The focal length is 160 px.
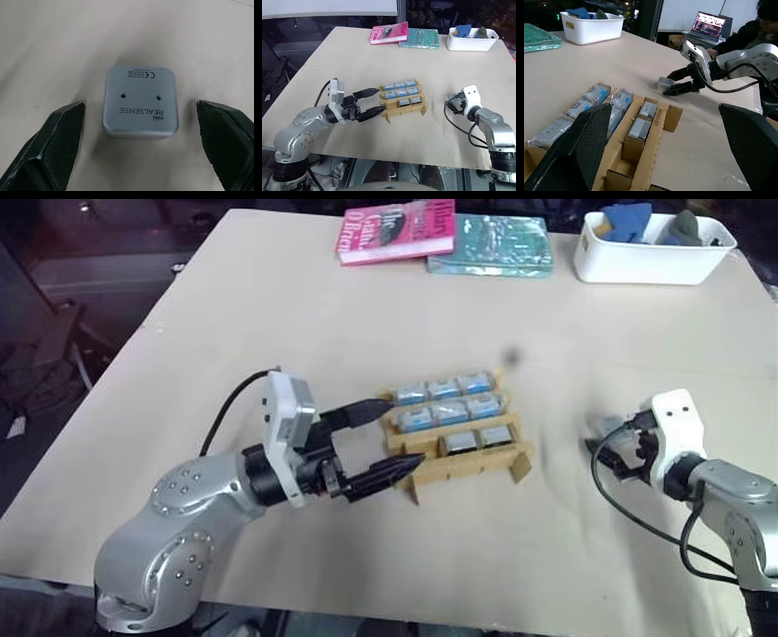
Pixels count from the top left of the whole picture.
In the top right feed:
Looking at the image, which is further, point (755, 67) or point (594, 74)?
point (594, 74)

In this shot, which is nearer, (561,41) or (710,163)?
(710,163)

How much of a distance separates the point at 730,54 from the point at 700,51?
6.7 cm

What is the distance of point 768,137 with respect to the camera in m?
0.06

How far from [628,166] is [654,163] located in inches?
1.96

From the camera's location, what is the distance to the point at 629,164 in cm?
20.3

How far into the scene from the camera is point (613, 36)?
68.7 cm

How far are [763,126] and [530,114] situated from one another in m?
0.31

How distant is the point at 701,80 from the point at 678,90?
0.191 feet

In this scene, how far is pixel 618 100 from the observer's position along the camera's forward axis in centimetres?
23.8

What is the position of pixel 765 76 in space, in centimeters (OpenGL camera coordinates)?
(21.7, 3.9, -29.6)

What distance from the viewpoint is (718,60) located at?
34.1 cm

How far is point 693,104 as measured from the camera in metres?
0.37

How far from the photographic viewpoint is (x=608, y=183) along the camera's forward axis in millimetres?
154

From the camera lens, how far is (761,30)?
0.92 metres

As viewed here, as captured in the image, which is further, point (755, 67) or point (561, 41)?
point (561, 41)

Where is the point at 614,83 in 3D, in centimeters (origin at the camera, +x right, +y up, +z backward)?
(-8.7, 3.1, -38.3)
